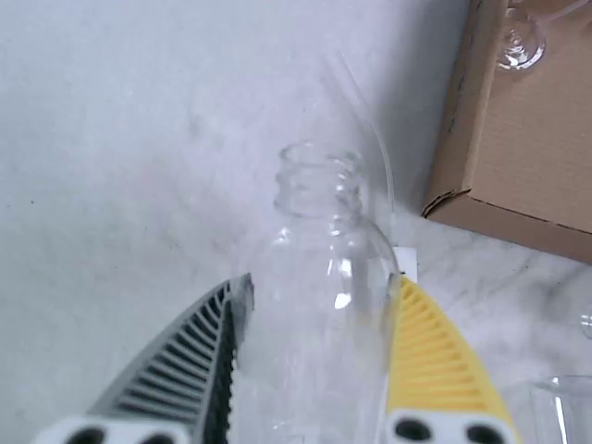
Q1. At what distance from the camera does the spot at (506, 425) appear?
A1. ~7.3 cm

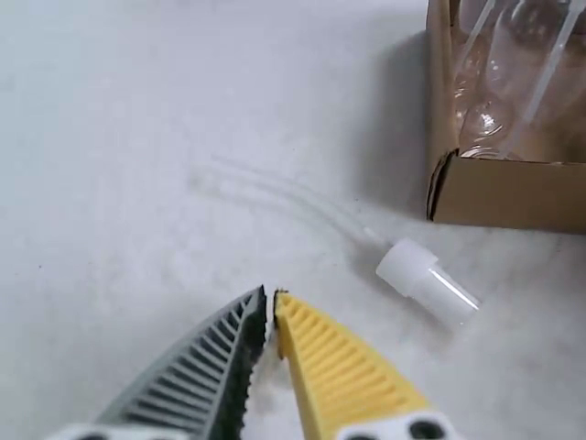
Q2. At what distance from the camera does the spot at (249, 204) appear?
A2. ~21.5 cm

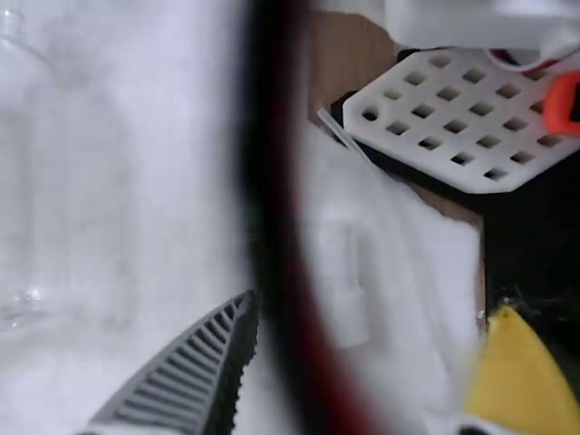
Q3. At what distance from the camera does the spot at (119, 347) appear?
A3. ~16.8 cm

